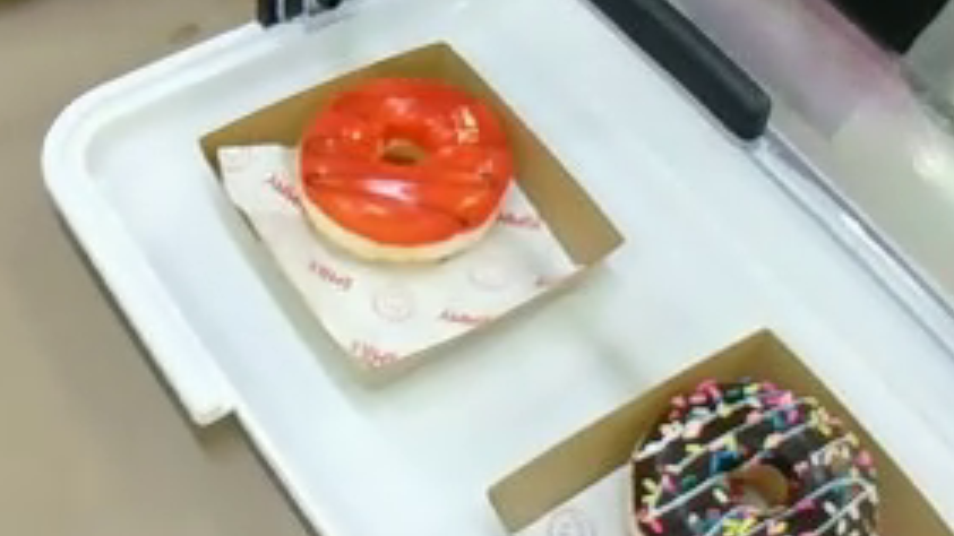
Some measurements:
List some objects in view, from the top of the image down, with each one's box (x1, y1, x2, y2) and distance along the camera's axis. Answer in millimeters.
- cardboard food tray: [200, 41, 621, 383], 532 mm
- red frosted donut: [299, 78, 513, 261], 512 mm
- white paper liner: [217, 146, 577, 370], 513 mm

